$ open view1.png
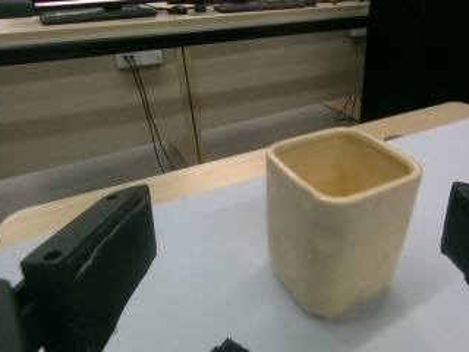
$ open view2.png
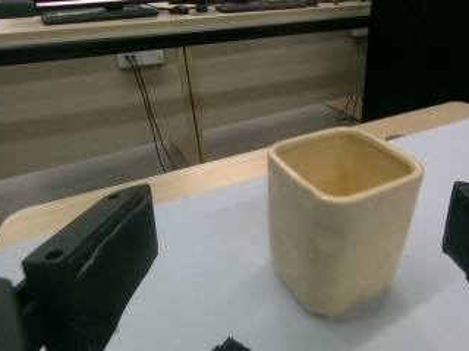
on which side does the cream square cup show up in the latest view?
right
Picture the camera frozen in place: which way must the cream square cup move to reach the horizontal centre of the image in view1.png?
left
